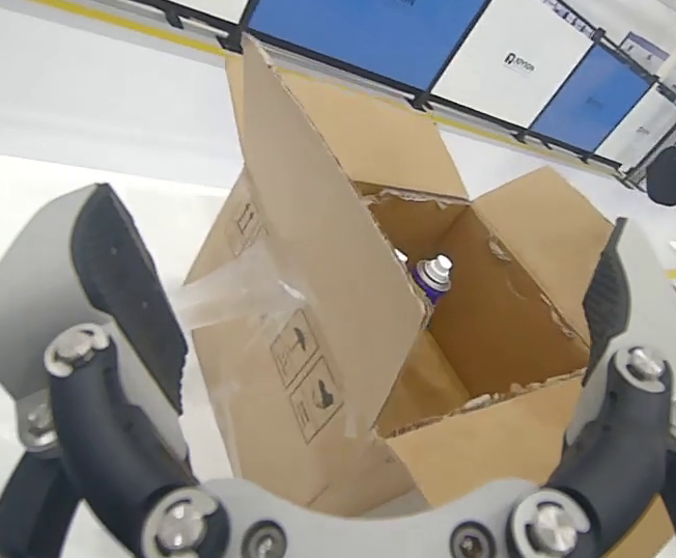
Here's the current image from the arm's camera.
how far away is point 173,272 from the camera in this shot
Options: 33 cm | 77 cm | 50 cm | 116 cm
50 cm
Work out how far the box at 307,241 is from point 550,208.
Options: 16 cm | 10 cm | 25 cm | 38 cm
38 cm
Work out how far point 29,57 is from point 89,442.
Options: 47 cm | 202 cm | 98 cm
202 cm
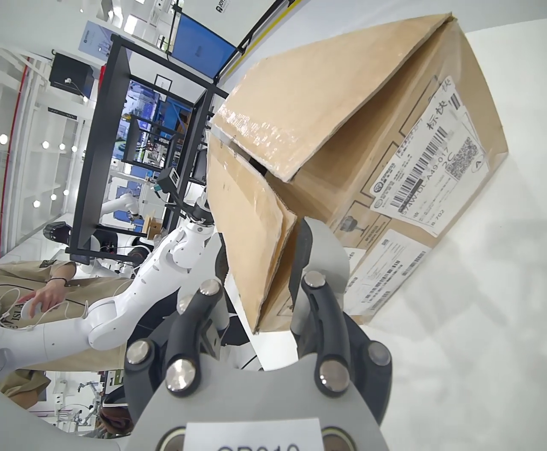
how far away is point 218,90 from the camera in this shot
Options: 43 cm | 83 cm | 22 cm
83 cm
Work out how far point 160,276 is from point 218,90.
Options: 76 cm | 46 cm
76 cm
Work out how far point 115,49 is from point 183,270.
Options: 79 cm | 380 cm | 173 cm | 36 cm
79 cm
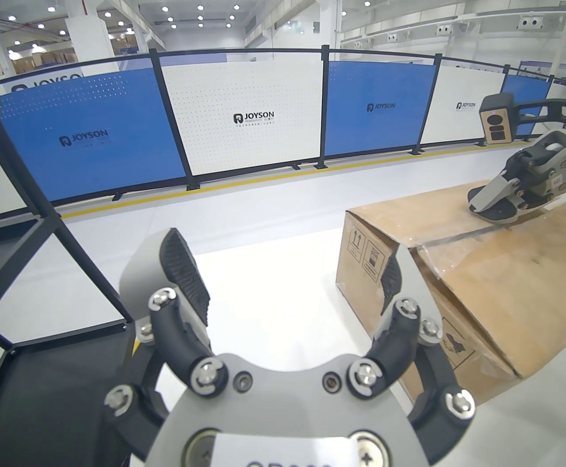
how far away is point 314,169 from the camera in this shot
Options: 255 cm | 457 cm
255 cm
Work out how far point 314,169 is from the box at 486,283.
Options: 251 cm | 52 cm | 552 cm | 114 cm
251 cm
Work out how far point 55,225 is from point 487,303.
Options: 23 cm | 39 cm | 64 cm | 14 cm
64 cm
